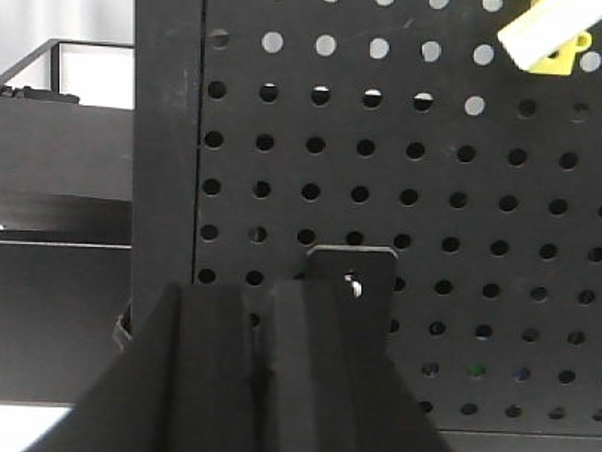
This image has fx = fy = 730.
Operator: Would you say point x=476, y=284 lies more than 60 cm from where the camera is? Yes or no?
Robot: No.
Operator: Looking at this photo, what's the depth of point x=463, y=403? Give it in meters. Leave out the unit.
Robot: 0.27
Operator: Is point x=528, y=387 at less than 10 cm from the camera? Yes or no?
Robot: No.
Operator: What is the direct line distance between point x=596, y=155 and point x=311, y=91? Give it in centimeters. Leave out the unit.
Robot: 9
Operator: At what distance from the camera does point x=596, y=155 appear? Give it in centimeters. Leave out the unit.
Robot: 23
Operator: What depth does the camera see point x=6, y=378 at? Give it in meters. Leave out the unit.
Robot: 0.29
